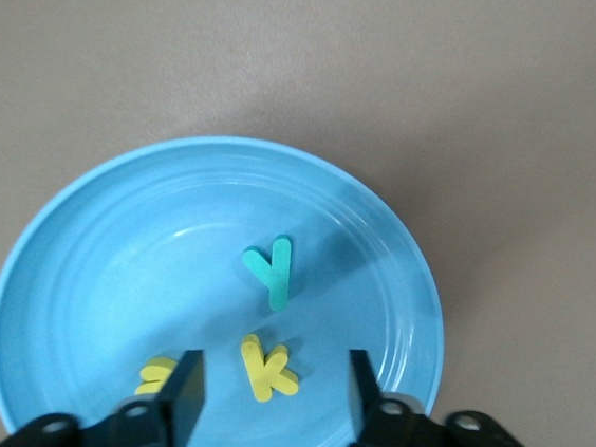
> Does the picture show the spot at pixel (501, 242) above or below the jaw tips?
above
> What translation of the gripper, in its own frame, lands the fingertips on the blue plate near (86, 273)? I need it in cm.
8.7 centimeters left, 3.4 centimeters up, 2.3 centimeters forward
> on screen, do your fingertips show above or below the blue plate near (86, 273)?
below
